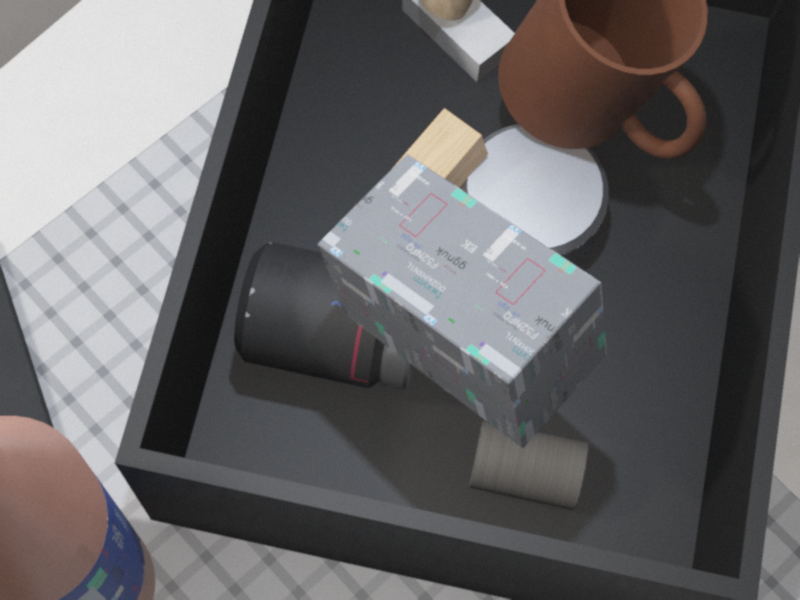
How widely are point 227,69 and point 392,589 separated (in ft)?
1.094

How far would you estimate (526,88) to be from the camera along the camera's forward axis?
2.552ft

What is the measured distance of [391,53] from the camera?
872 mm

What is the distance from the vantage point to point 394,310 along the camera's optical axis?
0.665 m

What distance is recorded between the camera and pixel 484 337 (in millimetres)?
635

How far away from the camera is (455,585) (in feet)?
2.465

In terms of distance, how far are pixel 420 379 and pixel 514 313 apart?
6.56 inches

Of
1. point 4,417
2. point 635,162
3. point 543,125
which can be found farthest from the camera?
point 635,162

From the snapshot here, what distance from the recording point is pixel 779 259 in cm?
70.1

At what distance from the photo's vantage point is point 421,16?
868 mm

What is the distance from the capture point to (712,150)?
0.853 metres

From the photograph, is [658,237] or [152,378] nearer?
[152,378]

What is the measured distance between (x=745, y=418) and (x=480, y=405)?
0.441ft

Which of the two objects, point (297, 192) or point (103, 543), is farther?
point (297, 192)

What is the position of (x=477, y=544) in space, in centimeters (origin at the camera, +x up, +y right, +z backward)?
(-11.2, 3.6, -64.8)

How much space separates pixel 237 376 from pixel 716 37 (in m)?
0.366

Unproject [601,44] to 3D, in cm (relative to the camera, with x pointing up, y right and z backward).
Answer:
(15.0, 11.8, -82.9)

